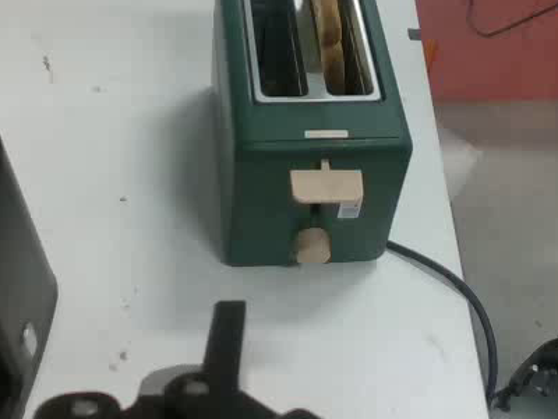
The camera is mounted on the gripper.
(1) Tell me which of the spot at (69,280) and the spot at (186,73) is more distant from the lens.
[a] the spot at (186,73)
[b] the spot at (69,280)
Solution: a
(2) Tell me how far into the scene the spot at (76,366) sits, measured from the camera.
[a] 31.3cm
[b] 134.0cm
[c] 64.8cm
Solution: c
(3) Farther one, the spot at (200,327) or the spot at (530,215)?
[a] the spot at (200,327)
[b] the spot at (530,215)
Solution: b
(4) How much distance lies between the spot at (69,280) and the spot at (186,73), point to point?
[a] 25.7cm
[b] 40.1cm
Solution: a
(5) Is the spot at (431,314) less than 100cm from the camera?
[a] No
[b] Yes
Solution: b
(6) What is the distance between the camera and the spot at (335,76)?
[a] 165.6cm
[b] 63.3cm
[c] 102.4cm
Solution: b
